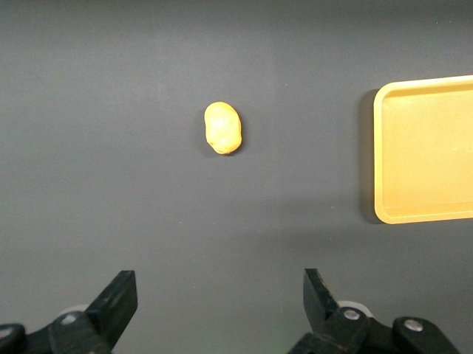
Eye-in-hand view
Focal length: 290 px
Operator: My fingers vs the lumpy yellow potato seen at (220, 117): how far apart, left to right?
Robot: Left by 0.9in.
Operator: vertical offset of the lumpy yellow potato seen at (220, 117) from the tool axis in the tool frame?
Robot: Up by 5.6in.
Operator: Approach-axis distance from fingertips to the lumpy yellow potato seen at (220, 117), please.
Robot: 13.7in.
